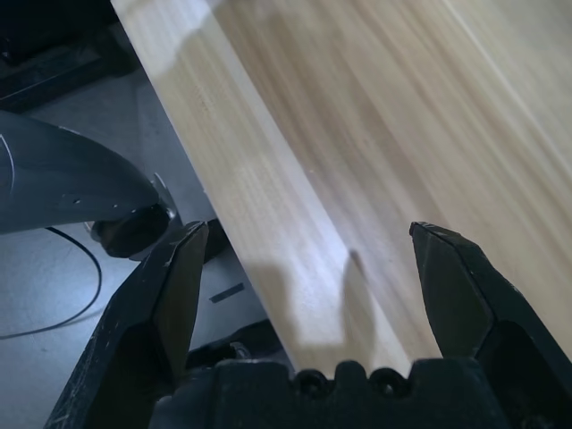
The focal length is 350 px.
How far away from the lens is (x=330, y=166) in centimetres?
19.2

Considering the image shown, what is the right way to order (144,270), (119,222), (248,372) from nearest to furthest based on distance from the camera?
(248,372), (144,270), (119,222)

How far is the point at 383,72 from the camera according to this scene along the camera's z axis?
20.6 cm

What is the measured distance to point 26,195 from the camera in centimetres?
27.9

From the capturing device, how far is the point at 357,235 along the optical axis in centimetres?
18.4

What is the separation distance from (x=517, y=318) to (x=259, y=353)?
2.122ft

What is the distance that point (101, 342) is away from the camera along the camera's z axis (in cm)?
7.0

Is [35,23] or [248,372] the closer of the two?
[248,372]

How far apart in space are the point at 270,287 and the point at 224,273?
1.917 ft

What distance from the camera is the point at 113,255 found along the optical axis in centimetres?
43.1

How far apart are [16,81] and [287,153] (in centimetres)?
89.9

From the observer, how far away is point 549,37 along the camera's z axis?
21.3 centimetres

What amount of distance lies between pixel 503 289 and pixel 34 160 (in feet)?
1.052

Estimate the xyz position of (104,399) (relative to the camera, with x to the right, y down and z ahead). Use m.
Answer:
(-0.032, 0.034, 0.063)

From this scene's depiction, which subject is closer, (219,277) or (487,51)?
(487,51)

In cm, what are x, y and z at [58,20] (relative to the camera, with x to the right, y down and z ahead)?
(-51.2, -43.8, 79.4)

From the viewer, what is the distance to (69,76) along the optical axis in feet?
2.638

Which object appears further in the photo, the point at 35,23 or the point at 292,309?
the point at 35,23

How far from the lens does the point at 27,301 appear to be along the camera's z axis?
0.761 meters

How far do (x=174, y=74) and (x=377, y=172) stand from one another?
12.9 centimetres

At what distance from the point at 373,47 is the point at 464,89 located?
0.059 metres

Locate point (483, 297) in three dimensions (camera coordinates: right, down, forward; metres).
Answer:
(0.048, 0.020, 0.084)

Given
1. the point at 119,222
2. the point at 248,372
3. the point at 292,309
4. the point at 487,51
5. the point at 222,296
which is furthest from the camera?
the point at 222,296
